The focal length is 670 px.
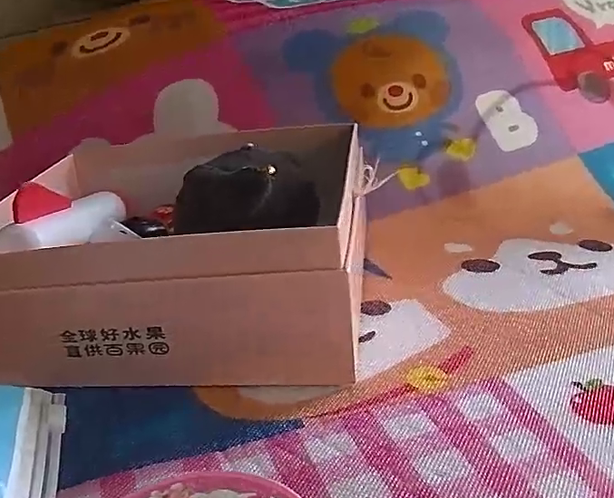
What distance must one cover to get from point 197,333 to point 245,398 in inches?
1.31

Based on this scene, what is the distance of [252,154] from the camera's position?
1.150 ft

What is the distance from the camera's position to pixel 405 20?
1.697ft

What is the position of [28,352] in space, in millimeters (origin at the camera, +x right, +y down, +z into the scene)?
(-125, 43, 284)

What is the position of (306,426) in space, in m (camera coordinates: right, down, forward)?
(0.000, 0.067, 0.249)

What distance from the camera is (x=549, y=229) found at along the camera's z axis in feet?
1.419

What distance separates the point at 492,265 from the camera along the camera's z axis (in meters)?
0.380

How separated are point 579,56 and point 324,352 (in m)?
0.376

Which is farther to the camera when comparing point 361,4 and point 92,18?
point 92,18

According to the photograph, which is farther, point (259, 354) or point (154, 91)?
point (154, 91)

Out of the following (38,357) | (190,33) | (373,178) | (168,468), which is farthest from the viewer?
(190,33)

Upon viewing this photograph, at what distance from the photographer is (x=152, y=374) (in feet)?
0.920

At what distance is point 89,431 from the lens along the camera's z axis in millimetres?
261

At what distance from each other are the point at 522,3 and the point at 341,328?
401 mm

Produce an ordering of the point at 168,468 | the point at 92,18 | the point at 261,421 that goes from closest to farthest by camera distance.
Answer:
the point at 168,468
the point at 261,421
the point at 92,18

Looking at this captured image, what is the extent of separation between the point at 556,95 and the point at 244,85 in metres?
0.236

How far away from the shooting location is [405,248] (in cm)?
41.2

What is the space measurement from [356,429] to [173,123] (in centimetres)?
32.3

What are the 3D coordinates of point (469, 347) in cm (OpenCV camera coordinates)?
(7.3, 4.2, 29.8)

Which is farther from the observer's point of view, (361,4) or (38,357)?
(361,4)

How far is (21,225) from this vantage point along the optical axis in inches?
11.60

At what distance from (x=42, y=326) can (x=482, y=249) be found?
0.847ft

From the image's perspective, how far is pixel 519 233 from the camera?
43.1 cm
